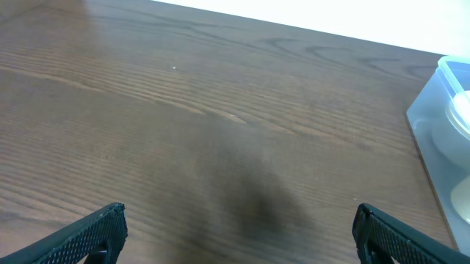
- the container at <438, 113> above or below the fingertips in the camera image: above
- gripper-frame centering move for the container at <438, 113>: right by 26.7 cm, down by 4.3 cm
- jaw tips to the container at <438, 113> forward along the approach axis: 22.2 cm
